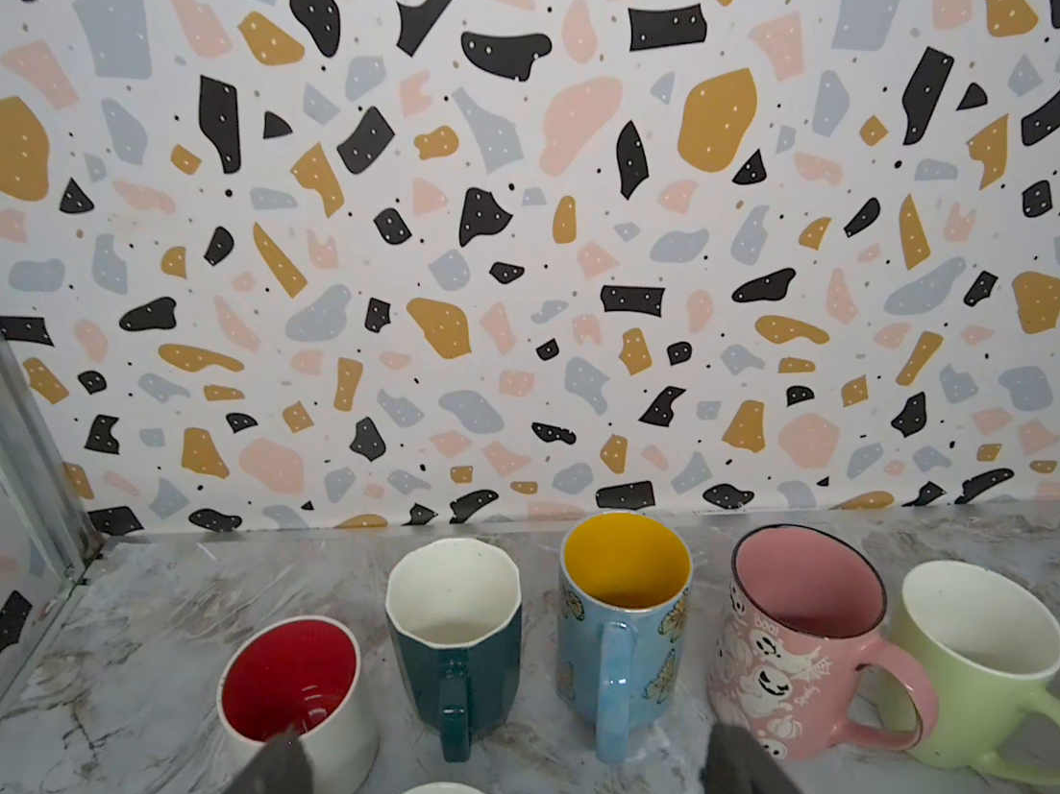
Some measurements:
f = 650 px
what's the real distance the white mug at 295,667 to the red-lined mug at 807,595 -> 34.2cm
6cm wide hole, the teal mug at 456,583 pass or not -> no
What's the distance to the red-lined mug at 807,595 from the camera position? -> 42.9cm
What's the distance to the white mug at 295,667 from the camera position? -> 42.6cm
